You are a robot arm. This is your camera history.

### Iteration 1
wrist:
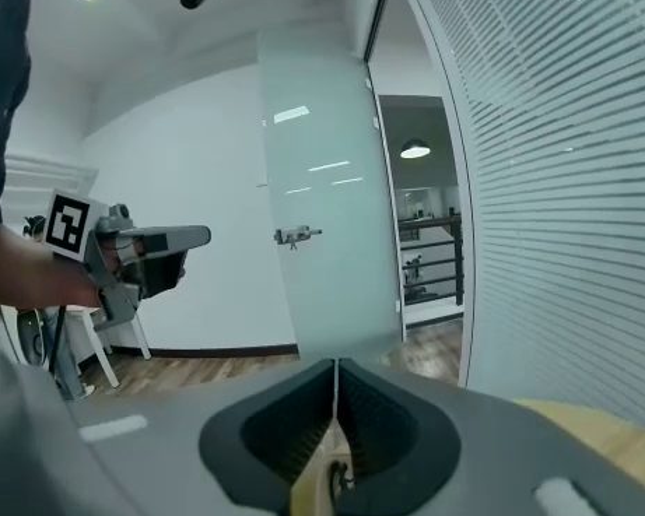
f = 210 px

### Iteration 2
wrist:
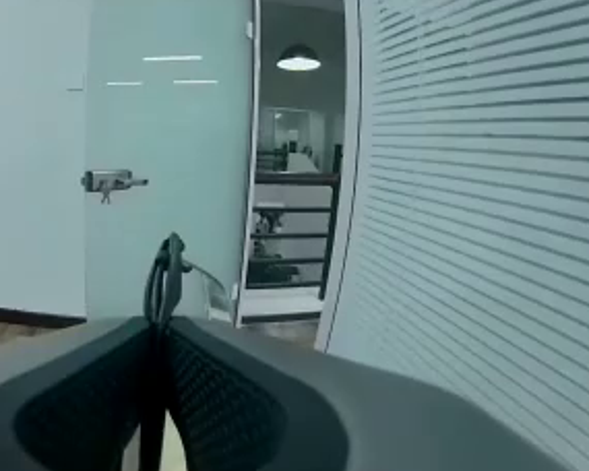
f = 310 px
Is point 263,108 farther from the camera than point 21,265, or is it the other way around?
point 263,108
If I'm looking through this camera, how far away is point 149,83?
about 98.0 centimetres
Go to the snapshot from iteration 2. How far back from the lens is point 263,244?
about 223.0 centimetres
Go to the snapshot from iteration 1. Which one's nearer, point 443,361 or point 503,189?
point 503,189
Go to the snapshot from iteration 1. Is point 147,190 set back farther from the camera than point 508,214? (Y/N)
Y
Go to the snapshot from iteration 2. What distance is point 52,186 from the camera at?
about 125.0 centimetres
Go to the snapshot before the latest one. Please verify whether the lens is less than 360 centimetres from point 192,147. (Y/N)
Y
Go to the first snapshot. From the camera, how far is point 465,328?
about 68.2 centimetres
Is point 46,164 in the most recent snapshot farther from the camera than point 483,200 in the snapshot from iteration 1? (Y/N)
Y
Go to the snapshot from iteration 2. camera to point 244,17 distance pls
about 132.1 centimetres
